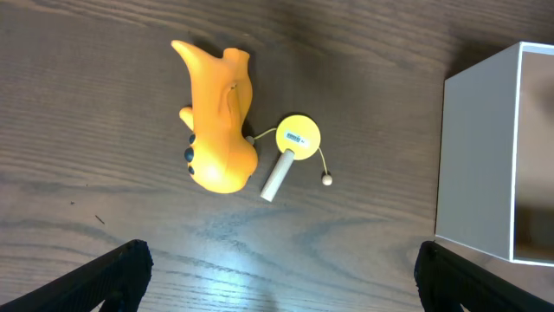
I'm trying to tell which is farther from the camera, the spot at pixel [506, 221] or the spot at pixel [347, 162].
A: the spot at pixel [506, 221]
B: the spot at pixel [347, 162]
-> B
Estimate the camera's range to the spot at pixel [11, 88].
A: 53.2 centimetres
B: 30.8 centimetres
-> B
Depth reading at the spot at pixel [399, 38]?
A: 58.2 centimetres
B: 19.6 centimetres
C: 100.1 centimetres
D: 33.8 centimetres
-> D
Guess how far the spot at pixel [301, 254] is from the lens.
A: 56.6 centimetres
B: 31.5 centimetres
-> B
Distance from the spot at pixel [231, 248] to the spot at pixel [301, 254]?
A: 2.0 centimetres
B: 1.0 centimetres
C: 7.8 centimetres
D: 4.0 centimetres
-> C
